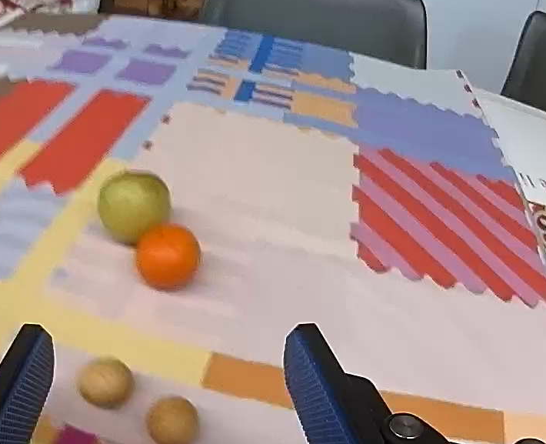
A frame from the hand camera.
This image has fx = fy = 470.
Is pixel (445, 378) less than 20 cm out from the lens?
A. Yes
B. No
B
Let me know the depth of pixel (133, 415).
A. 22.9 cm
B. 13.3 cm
A
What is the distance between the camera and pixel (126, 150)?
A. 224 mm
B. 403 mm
B
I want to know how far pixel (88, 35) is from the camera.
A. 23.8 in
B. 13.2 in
A
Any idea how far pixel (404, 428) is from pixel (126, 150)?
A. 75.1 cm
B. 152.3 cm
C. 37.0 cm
C
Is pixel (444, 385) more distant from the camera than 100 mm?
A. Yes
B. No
A
